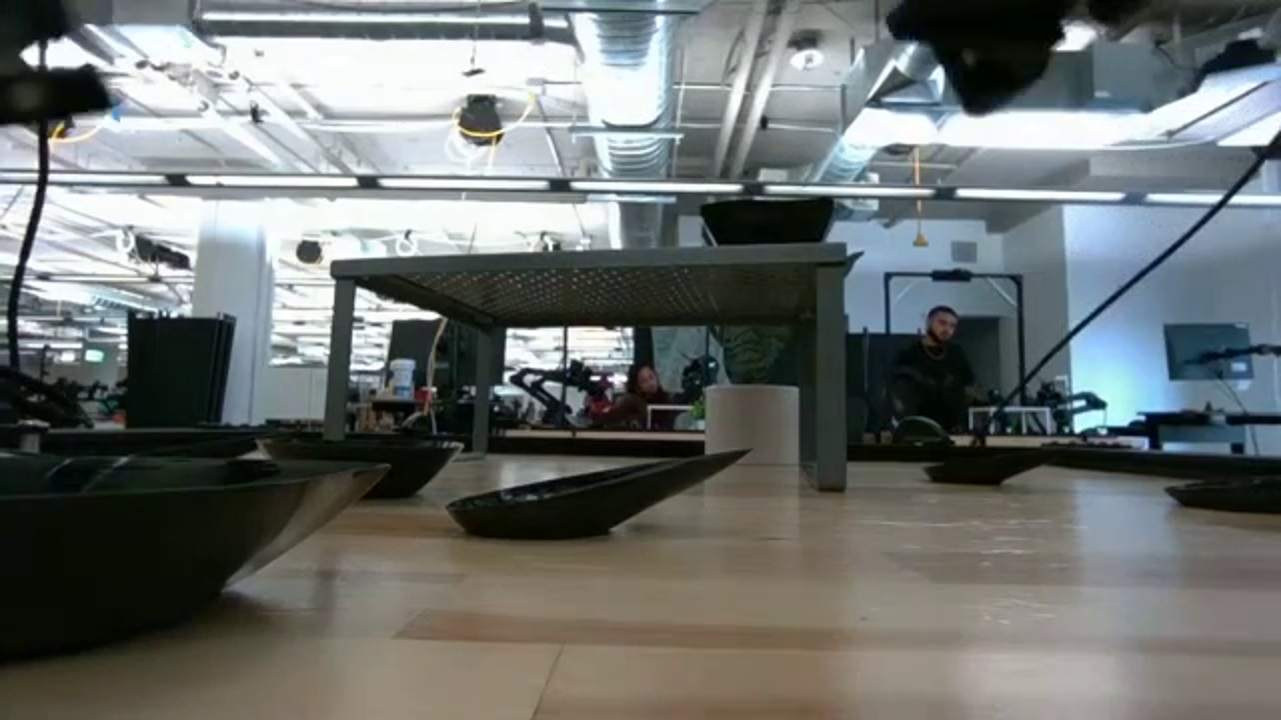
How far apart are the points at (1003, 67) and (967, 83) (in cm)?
1.7
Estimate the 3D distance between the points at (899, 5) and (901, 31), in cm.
1.1
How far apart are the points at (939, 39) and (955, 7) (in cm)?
2.1
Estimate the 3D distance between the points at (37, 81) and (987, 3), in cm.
36.8
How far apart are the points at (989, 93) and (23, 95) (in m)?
0.417
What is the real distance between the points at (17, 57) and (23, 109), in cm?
2.0
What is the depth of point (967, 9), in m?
0.253
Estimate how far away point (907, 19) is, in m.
0.249
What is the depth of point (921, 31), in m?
0.248
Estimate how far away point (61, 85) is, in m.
0.267
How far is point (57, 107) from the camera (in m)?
0.262
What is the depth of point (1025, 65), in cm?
27.9
